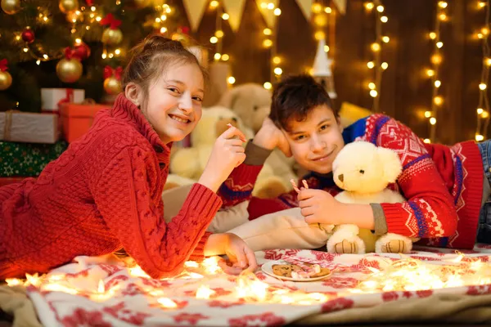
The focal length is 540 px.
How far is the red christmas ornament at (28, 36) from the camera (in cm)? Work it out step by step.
Opposite edges: (27, 27), (28, 43)
Real size ≈ 6.8 cm
Size in the image = sqrt((28 - 27)^2 + (43 - 27)^2) = 16 px
Distance = focal length * real size / size in the image = 540 * 6.8 / 16 = 229.5 cm
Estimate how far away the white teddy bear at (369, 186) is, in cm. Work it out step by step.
Opposite edges: (361, 140), (361, 253)
Real size ≈ 33.5 cm
Size in the image = 253 - 140 = 113 px
Distance = focal length * real size / size in the image = 540 * 33.5 / 113 = 160.1 cm
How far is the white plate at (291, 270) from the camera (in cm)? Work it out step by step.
Opposite edges: (260, 266), (330, 274)
Real size ≈ 17.3 cm
Size in the image = sqrt((330 - 260)^2 + (274 - 266)^2) = 70 px
Distance = focal length * real size / size in the image = 540 * 17.3 / 70 = 133.5 cm
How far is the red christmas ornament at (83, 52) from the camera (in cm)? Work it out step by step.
Opposite edges: (79, 43), (86, 58)
Real size ≈ 7.1 cm
Size in the image = sqrt((86 - 79)^2 + (58 - 43)^2) = 17 px
Distance = focal length * real size / size in the image = 540 * 7.1 / 17 = 225.5 cm
